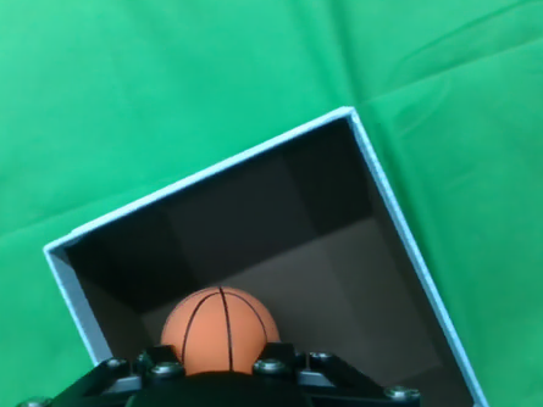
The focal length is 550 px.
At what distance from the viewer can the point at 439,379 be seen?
310 millimetres

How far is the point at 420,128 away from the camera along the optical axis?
30.5 cm

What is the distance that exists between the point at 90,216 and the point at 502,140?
0.749 ft

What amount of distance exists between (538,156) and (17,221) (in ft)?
0.94

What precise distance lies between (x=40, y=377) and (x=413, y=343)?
21.0 centimetres

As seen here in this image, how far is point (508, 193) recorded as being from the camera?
1.011ft

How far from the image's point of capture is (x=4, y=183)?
0.992 ft

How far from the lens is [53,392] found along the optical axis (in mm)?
309

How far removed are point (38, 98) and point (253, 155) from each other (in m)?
0.12

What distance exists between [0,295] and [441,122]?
0.26 metres

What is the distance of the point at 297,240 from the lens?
303 mm

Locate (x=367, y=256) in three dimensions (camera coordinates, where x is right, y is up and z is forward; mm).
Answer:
(52, -29, 305)

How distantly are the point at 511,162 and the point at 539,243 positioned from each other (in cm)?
4.6

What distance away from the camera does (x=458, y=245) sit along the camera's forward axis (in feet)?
1.01

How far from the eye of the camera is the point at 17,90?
0.30 metres

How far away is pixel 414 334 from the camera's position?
0.31 m

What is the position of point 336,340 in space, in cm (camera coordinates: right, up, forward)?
(3.5, -7.5, 30.6)

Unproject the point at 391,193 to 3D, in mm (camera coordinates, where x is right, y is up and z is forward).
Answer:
(64, 6, 301)
